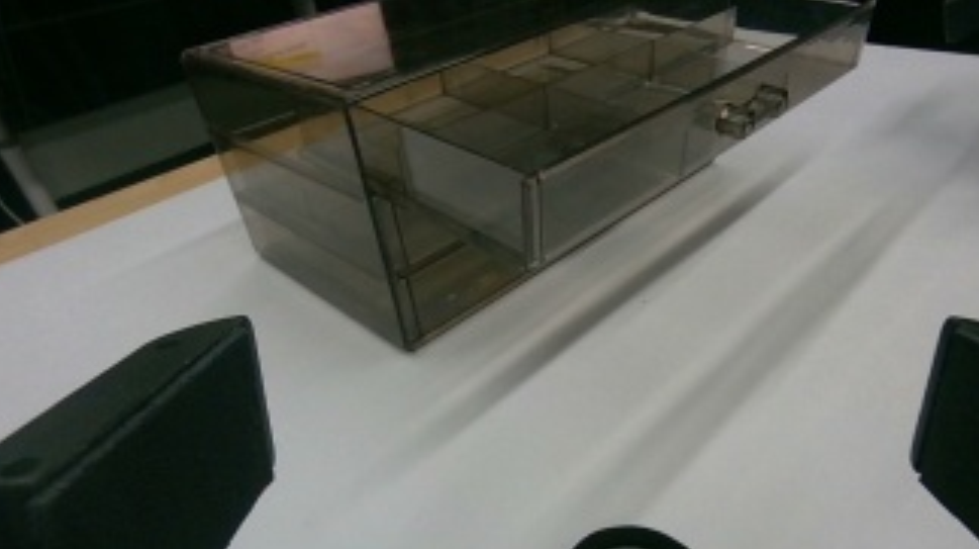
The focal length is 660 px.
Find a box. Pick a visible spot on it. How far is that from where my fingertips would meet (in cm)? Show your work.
Where the fingertips would meet: at (604, 373), depth: about 11.2 cm
Box: at (495, 92), depth: about 25.6 cm
Ahead = object depth - fingertip depth = 25.6 - 11.2 = 14.4 cm
Right of the fingertips: about -3.0 cm
Down from the fingertips: about -10.7 cm
Total distance = sqrt(ahead^2 + right^2 + down^2) = sqrt(14.4^2 + (-3.0)^2 + (-10.7)^2) = 18.2 cm
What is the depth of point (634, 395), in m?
0.249
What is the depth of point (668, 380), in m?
0.253
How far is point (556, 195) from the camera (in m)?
0.185
